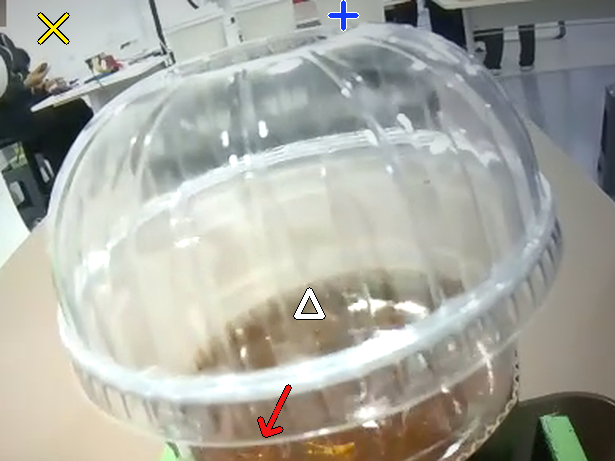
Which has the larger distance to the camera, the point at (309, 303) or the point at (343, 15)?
the point at (343, 15)
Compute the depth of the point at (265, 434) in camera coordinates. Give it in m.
~0.079 metres
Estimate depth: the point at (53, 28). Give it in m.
~2.581 metres
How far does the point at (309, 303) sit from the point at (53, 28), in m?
~2.997 metres
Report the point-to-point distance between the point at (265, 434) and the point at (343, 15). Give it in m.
~0.730 metres
